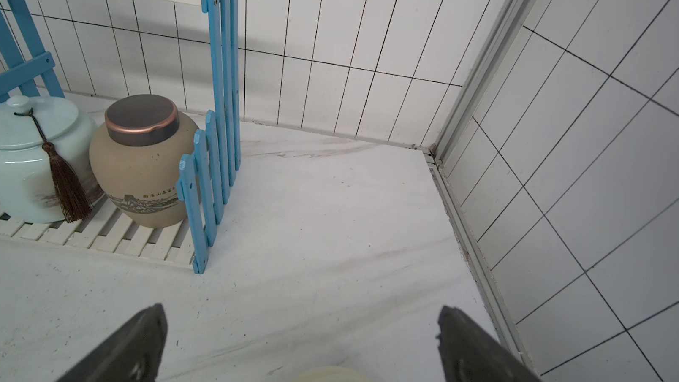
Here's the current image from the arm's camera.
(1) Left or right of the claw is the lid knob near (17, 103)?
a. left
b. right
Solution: a
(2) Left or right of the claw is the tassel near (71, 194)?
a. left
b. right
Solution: a
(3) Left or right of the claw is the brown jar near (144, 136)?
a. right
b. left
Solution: b
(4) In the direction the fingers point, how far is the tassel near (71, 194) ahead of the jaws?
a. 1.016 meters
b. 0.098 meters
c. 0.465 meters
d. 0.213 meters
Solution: d
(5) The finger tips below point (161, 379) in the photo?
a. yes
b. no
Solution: b
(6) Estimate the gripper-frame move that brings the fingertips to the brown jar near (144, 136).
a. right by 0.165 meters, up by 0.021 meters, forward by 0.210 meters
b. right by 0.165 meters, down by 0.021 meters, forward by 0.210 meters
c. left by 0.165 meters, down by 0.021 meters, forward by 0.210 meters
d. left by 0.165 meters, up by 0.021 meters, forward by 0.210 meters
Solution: c
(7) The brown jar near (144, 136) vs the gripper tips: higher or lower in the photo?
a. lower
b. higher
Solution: b
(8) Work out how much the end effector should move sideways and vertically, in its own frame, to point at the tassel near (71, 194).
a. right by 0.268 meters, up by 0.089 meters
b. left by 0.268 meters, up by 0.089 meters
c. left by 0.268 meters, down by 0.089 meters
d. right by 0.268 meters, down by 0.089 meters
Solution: c
